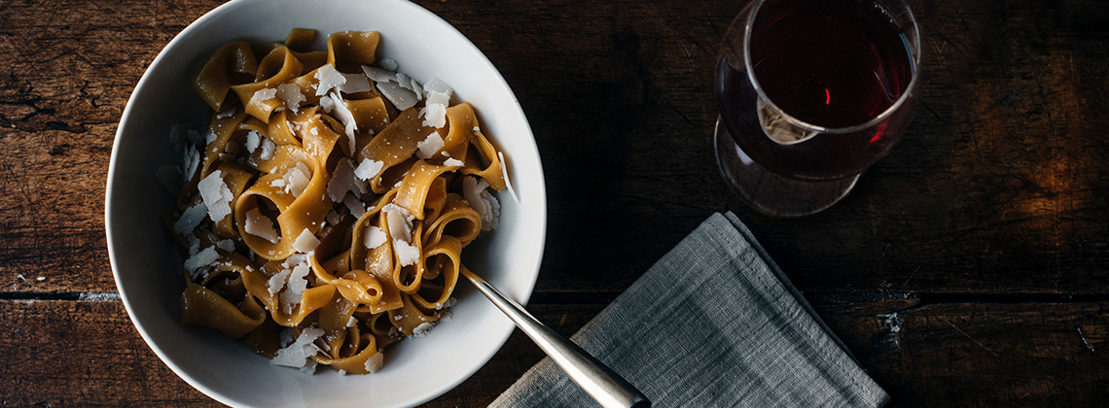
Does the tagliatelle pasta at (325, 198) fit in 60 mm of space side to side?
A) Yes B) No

B) No

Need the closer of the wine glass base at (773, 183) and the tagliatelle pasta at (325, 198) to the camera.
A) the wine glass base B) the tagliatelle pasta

B) the tagliatelle pasta

